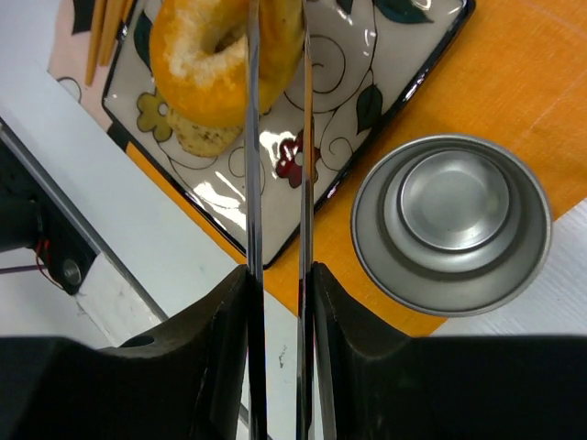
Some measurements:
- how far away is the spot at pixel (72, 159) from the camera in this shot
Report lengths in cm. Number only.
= 37.6
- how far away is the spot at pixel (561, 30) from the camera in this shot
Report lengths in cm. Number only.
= 17.3
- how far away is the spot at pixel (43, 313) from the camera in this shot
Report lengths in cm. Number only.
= 47.5
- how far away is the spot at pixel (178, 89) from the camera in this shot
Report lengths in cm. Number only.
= 19.5
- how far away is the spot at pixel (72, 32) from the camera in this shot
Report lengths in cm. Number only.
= 33.2
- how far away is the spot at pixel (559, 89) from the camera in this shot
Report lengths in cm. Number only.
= 17.7
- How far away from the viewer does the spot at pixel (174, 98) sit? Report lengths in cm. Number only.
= 19.8
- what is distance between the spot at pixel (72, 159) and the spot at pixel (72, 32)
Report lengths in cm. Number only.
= 12.1
